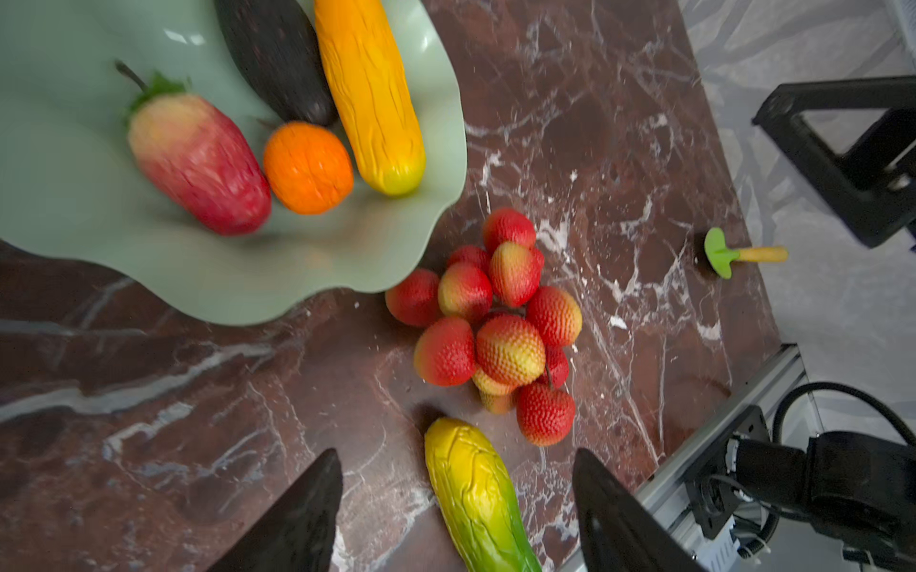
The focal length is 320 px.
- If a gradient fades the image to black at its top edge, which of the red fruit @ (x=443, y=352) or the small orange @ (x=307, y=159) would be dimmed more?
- The small orange.
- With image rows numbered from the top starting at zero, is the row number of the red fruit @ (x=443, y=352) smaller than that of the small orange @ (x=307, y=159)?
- No.
